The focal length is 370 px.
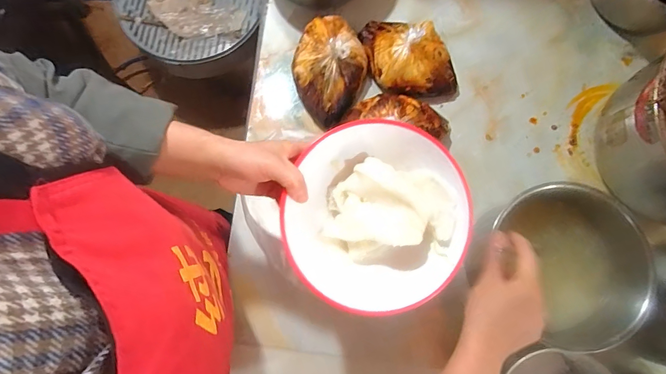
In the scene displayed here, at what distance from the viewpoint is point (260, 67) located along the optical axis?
0.629 metres

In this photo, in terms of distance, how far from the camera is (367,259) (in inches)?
16.78

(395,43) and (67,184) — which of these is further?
(395,43)

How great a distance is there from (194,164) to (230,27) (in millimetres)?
837

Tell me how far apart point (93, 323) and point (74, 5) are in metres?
1.877

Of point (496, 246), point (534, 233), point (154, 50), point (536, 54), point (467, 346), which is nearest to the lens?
point (467, 346)

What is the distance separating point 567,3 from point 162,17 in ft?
3.327

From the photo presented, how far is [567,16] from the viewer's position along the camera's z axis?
2.125 ft

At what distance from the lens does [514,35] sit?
640 millimetres

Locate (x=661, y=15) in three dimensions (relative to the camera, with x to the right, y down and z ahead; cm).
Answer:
(51.5, -27.0, 57.6)

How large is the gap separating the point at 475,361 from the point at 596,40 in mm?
598

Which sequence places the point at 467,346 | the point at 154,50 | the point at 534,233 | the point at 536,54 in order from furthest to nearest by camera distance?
the point at 154,50 > the point at 536,54 > the point at 534,233 > the point at 467,346

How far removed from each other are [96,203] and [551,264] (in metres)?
0.558

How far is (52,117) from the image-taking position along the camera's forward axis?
22.8cm

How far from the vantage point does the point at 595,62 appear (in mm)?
629

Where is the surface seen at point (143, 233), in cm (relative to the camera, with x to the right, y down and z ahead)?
(-13.6, 3.3, 26.3)

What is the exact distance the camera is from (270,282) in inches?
22.34

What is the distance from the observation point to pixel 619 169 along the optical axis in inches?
21.74

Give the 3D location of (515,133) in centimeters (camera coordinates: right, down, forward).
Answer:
(30.4, -8.9, 61.2)

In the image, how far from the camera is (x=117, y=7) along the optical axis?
1.135 metres

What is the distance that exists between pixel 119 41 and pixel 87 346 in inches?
68.84

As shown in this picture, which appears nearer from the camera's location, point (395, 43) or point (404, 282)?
point (404, 282)

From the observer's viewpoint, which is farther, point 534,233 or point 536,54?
point 536,54
